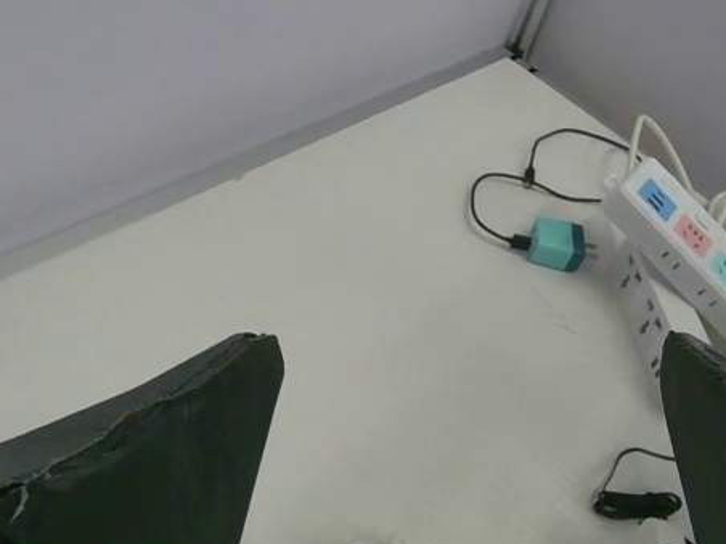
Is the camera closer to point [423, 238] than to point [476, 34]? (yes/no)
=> Yes.
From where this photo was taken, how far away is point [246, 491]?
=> 13.7 cm.
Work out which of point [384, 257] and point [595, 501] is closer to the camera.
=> Point [595, 501].
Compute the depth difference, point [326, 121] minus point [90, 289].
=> 17.5 cm.
